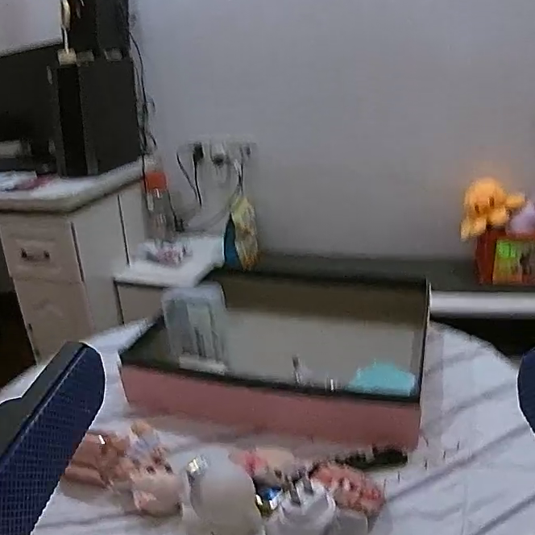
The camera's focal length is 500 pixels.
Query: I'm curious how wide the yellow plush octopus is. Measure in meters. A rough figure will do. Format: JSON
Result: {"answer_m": 0.2}
